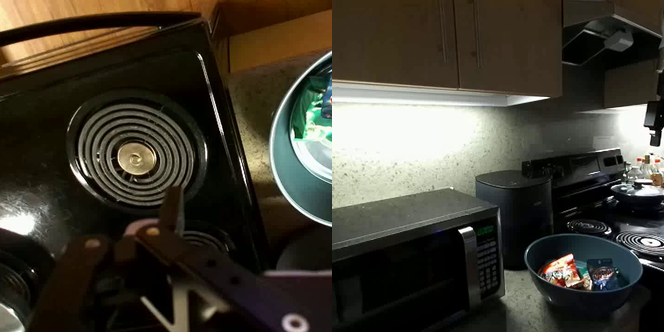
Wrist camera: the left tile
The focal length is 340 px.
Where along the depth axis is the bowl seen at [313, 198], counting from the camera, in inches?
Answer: 20.6
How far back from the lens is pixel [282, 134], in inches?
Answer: 19.4
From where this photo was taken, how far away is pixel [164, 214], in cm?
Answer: 13.3
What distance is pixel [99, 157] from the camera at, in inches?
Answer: 22.5
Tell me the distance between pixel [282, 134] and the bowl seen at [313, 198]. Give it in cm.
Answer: 12.4
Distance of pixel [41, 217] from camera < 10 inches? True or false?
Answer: false
